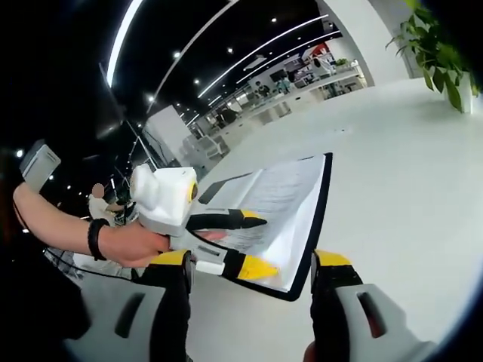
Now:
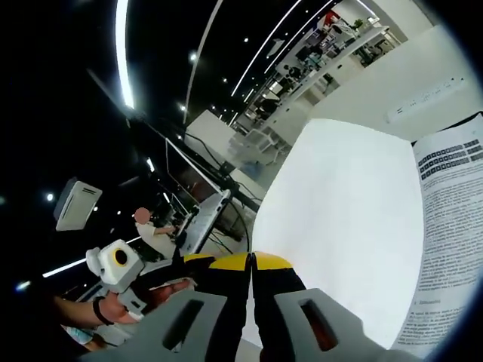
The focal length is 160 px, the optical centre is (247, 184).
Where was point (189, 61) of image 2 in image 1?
[172, 57]
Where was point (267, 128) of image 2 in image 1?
[219, 137]
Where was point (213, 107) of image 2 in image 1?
[177, 104]
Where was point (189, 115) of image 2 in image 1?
[154, 107]
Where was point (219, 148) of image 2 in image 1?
[172, 145]
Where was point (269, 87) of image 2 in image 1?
[236, 97]
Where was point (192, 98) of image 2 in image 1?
[161, 91]
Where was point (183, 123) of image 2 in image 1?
[146, 113]
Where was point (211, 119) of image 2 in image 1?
[172, 115]
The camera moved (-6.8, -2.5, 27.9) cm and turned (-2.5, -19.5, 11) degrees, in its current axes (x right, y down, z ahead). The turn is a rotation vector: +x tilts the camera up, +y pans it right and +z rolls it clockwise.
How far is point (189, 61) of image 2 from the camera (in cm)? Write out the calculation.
Same point in image 1: (172, 57)
Lens distortion: too large to triangulate
Estimated depth ≈ 232.8 cm
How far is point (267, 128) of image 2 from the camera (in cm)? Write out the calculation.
Same point in image 1: (219, 137)
Lens distortion: small
Without the rotation = (219, 137) rotated by (2.5, 19.5, -11) degrees = (264, 131)
Shift in x = 264 − 267 = -3 px, too small to triangulate
Estimated depth ≈ 300.6 cm
